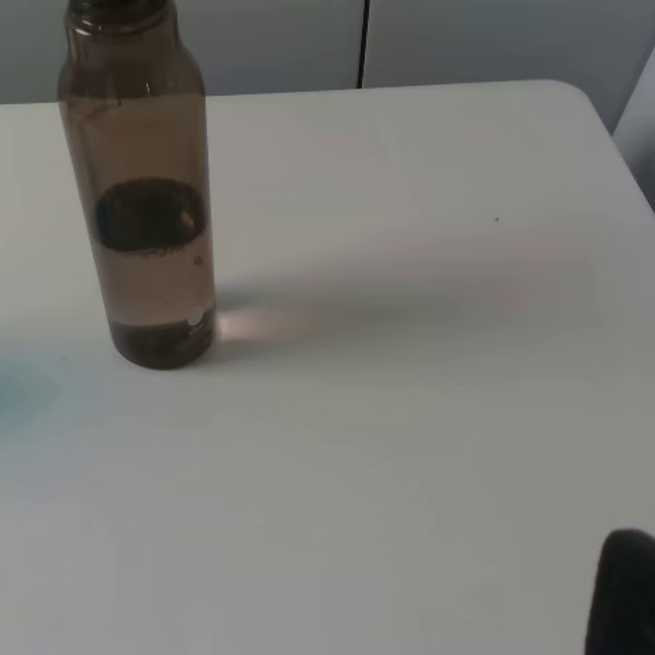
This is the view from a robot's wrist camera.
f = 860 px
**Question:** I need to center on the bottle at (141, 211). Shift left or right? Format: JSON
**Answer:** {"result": "left"}

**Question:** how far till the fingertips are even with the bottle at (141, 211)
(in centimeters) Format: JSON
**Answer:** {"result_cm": 29.6}

